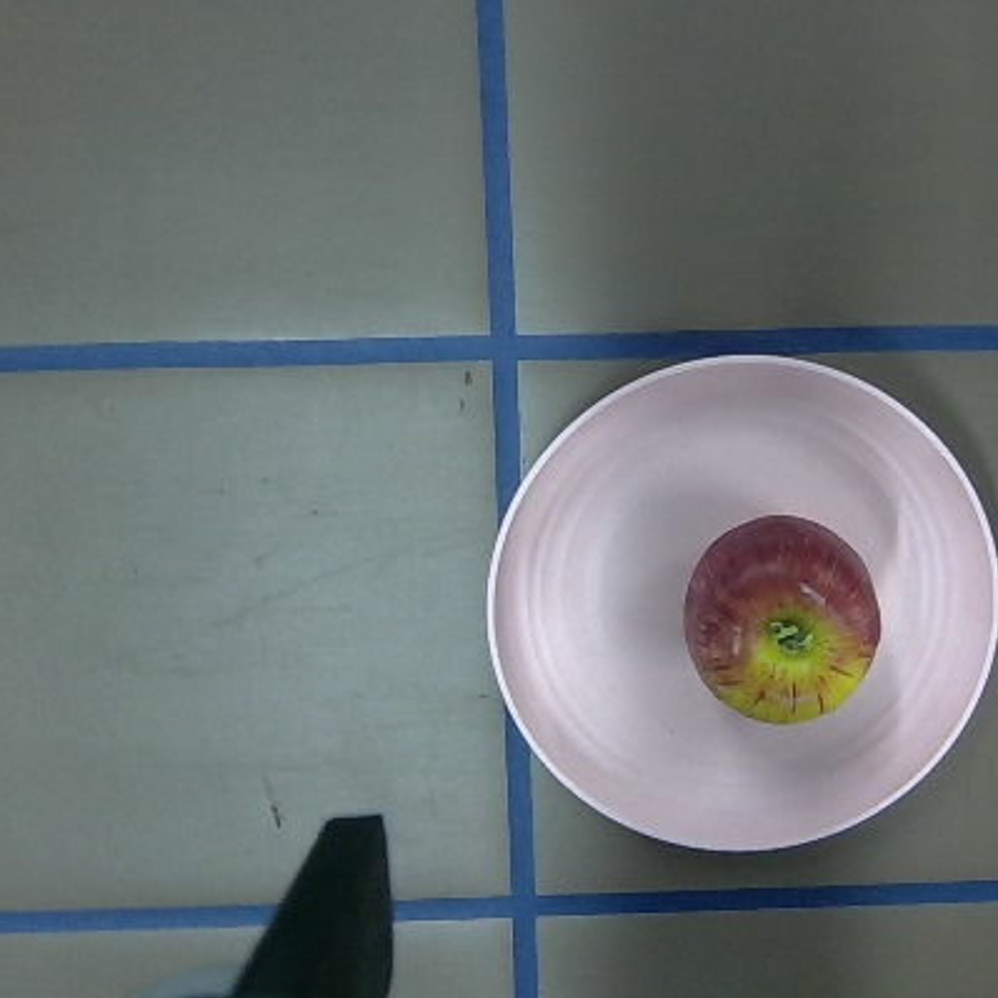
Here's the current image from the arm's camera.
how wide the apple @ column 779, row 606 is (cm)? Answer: About 6.9 centimetres.
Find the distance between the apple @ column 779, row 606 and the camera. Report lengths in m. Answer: About 0.406 metres.
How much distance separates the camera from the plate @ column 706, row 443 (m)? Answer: About 0.462 metres.
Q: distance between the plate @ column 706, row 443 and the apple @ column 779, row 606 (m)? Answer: About 0.082 metres.
